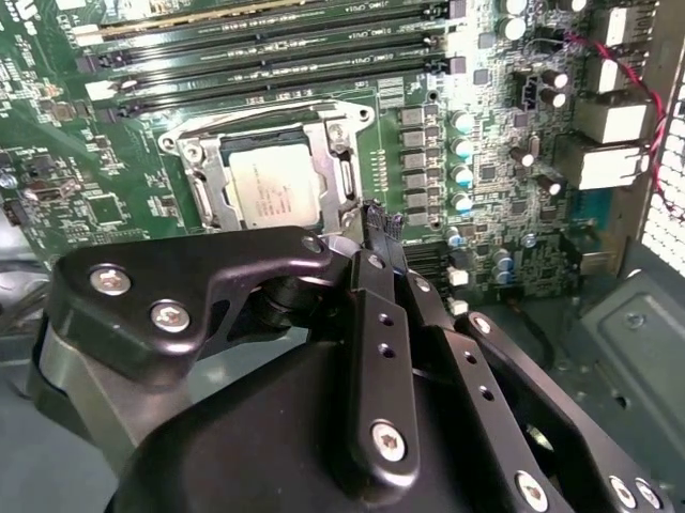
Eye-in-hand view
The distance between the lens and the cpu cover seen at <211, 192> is 0.210 metres.
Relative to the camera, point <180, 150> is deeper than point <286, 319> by 0.085 metres.
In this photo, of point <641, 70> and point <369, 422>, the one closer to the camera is point <369, 422>.
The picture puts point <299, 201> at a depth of 0.210 metres.
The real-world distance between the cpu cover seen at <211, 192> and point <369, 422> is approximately 0.169 metres.
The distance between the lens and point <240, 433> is 0.062 metres.
